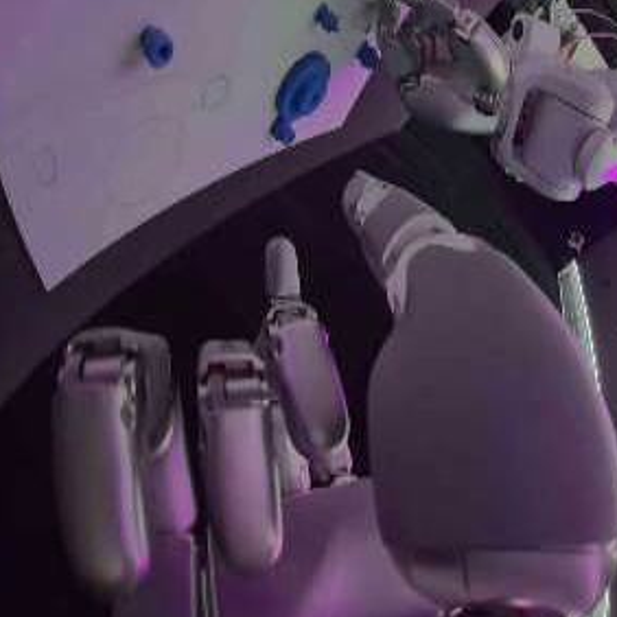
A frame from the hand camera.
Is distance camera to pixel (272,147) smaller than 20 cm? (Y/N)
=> N.
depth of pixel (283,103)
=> Pixel (283,103) sits about 24.1 cm away.
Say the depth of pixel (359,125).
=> I'd say 49.1 cm.
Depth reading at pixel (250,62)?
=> Estimated at 18.5 cm.
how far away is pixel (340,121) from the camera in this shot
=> About 39.3 cm from the camera.
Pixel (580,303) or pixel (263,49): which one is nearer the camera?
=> The closer one is pixel (263,49).
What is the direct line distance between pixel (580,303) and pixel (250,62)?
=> Close to 265.3 cm.
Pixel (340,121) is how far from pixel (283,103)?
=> Looks like 18.1 cm.
